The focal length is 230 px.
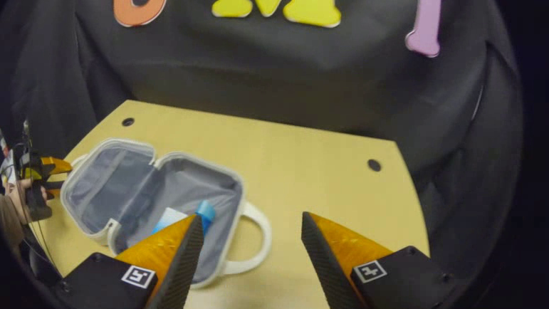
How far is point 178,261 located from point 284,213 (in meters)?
0.40

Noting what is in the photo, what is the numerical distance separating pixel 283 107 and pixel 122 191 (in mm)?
533

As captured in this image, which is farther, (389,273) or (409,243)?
(409,243)

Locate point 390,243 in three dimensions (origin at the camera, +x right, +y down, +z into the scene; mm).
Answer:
(255, 217, 427)

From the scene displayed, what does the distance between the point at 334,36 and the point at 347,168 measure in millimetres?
393

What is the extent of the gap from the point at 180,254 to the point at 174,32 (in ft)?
2.35

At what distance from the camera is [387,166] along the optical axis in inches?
24.32

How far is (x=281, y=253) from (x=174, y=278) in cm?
35.8

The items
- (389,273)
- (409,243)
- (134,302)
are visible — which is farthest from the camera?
(409,243)

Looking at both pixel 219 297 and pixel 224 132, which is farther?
pixel 224 132

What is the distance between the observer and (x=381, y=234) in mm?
445

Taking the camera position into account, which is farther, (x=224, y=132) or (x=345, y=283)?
(x=224, y=132)

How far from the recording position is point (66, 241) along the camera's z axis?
0.31 m

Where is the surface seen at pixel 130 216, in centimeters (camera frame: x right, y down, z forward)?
(-25.3, 13.1, 35.0)

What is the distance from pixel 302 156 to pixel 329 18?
0.42 m

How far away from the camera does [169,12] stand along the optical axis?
52.7 cm

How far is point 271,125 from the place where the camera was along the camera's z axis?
28.31 inches

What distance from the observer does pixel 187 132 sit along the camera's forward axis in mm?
661

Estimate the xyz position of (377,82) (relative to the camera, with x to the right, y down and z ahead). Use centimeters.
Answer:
(30.3, -22.7, 60.4)

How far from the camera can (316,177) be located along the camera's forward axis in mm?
564

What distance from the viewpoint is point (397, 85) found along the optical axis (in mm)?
598

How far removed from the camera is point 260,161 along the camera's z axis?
592mm

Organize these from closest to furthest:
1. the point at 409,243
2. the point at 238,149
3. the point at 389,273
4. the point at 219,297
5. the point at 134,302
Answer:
1. the point at 134,302
2. the point at 389,273
3. the point at 219,297
4. the point at 409,243
5. the point at 238,149
